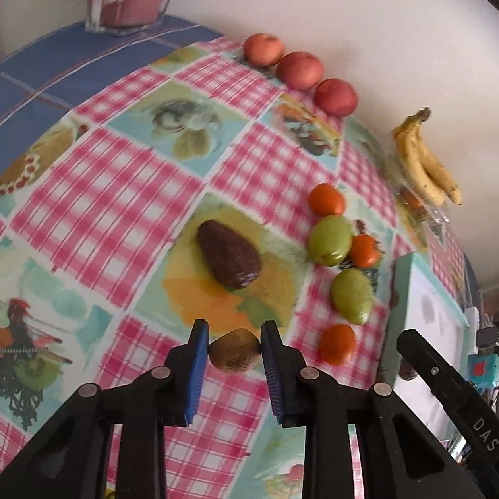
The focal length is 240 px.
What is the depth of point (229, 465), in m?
0.136
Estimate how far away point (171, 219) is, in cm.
18.3
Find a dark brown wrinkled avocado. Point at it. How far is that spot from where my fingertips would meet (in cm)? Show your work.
Where the fingertips would meet: at (231, 325), depth ≈ 13.1 cm
Dark brown wrinkled avocado: at (233, 259), depth ≈ 16.1 cm
Ahead = object depth - fingertip depth = 16.1 - 13.1 = 3.0 cm
Right of the fingertips ≈ 0.1 cm
Down from the fingertips ≈ -3.6 cm
Straight-line distance = sqrt(ahead^2 + right^2 + down^2) = sqrt(3.0^2 + 0.1^2 + (-3.6)^2) = 4.7 cm
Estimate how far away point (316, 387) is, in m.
0.065
